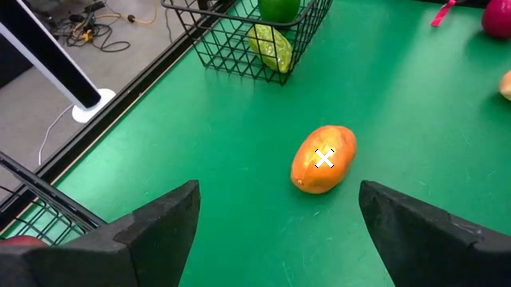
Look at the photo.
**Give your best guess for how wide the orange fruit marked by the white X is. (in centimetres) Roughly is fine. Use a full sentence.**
A gripper closing on the orange fruit marked by the white X needs an opening of about 6 cm.

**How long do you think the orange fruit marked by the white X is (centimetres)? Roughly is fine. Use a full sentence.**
The maximum extent of the orange fruit marked by the white X is roughly 8 cm.

